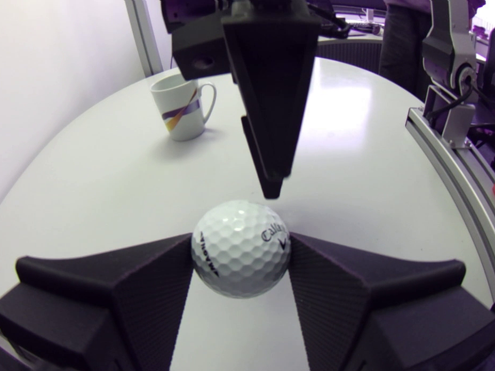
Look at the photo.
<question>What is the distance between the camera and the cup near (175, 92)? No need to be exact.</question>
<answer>34 centimeters.</answer>
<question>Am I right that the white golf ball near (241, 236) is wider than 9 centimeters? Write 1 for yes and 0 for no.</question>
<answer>0</answer>
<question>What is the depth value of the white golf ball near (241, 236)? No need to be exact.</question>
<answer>11 centimeters.</answer>
